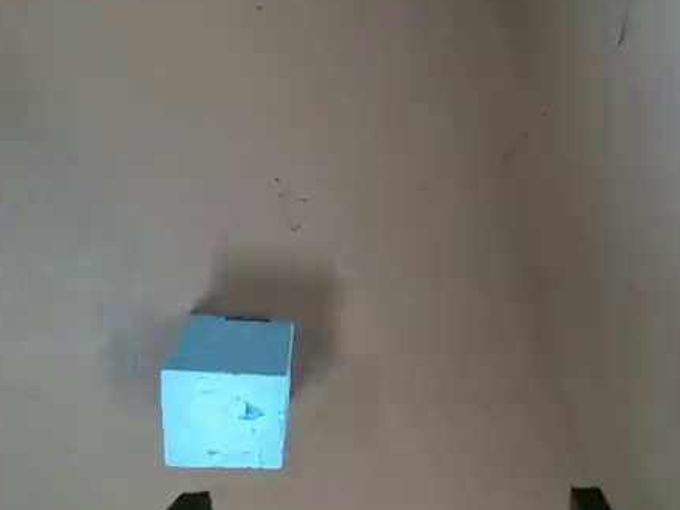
width (the blue block) ... 6.4 centimeters
